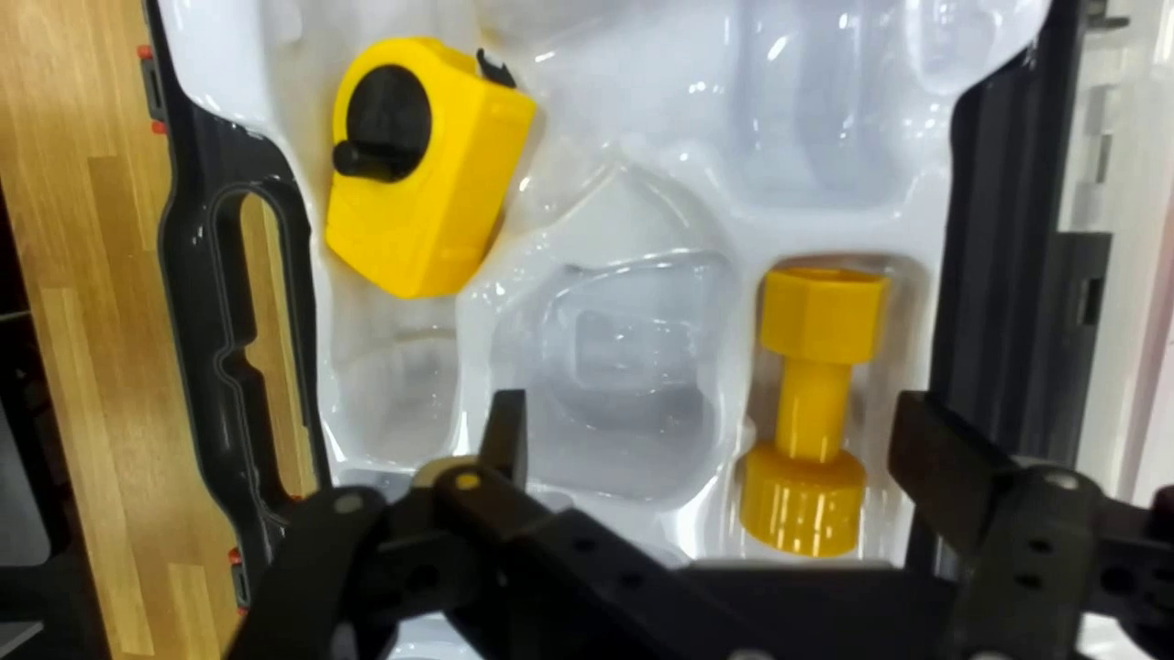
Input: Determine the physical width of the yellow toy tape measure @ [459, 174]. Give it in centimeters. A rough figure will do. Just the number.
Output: 4
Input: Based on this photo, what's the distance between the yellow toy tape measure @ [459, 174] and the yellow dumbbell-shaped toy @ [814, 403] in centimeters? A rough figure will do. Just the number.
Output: 10
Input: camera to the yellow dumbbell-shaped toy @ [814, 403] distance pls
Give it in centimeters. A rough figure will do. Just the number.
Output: 15
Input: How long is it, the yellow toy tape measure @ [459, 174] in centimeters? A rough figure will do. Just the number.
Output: 6
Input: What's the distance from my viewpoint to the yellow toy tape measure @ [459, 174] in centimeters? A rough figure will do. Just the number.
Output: 16
